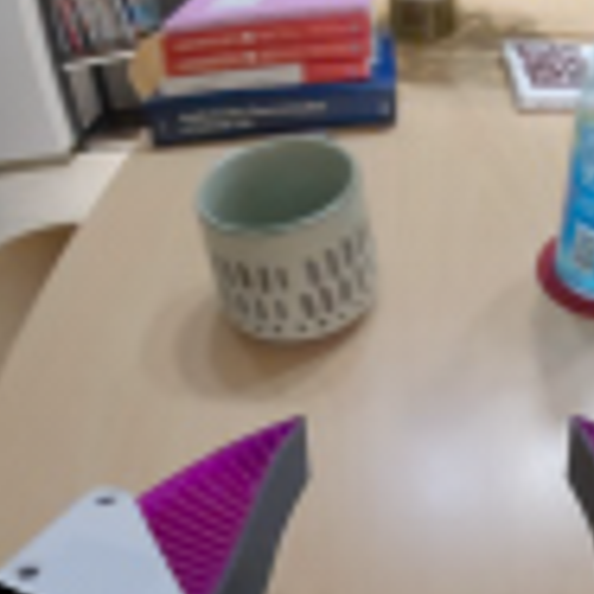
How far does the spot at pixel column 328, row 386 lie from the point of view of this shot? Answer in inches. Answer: ~12.5 in.
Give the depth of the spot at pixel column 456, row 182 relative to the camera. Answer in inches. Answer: ~17.2 in.
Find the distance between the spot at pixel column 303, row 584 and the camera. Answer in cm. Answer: ~23.7 cm.
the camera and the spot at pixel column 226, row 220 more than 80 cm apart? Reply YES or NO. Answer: NO.
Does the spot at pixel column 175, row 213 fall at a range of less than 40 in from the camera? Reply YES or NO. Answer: YES.
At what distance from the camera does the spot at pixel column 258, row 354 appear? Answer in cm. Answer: ~34.4 cm.
